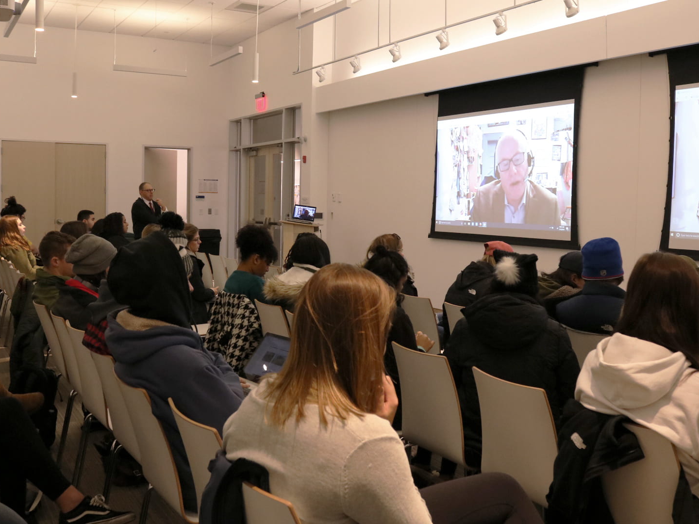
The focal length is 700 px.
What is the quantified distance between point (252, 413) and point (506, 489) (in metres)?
0.88

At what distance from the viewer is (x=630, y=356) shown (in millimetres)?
1852

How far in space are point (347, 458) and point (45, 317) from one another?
289cm

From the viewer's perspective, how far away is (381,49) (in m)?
9.80

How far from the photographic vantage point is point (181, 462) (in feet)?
7.33

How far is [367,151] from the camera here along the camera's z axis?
1021 cm

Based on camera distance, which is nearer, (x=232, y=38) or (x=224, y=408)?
(x=224, y=408)

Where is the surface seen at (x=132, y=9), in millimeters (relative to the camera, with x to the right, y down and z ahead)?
(-3442, -4012, 11091)

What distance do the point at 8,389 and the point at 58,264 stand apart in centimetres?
84

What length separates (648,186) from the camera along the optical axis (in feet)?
20.7

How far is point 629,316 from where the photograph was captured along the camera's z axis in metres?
1.96

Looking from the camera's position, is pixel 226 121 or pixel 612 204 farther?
pixel 226 121

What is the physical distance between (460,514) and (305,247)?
6.99 feet

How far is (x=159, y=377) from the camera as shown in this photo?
7.15ft

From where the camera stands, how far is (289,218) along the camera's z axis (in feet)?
38.9

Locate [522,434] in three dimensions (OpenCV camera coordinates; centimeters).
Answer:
(59, 59, 237)

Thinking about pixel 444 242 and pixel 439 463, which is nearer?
pixel 439 463

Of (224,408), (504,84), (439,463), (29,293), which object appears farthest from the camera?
(504,84)

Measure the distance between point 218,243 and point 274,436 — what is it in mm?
10590

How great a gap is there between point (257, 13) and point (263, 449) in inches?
388

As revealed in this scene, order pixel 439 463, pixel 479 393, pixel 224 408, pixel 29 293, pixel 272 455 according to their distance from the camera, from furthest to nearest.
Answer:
pixel 29 293 > pixel 439 463 > pixel 479 393 > pixel 224 408 > pixel 272 455

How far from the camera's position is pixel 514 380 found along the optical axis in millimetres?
2661

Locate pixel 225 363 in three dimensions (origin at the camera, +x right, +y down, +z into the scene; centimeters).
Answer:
(-43, 35, 240)
